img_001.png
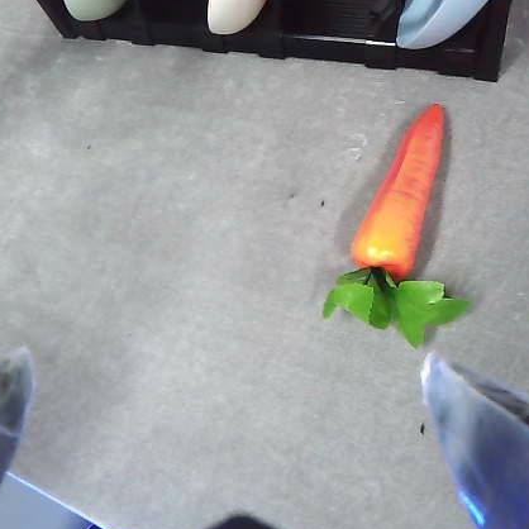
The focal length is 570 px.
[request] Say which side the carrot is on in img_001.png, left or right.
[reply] Right.
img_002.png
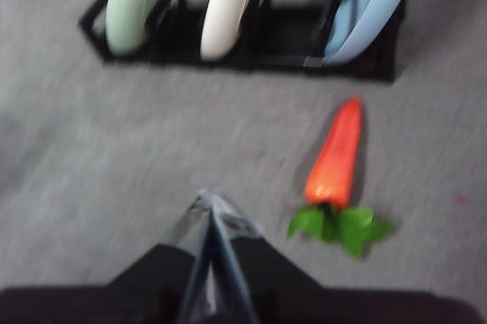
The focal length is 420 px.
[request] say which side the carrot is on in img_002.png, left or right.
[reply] Right.
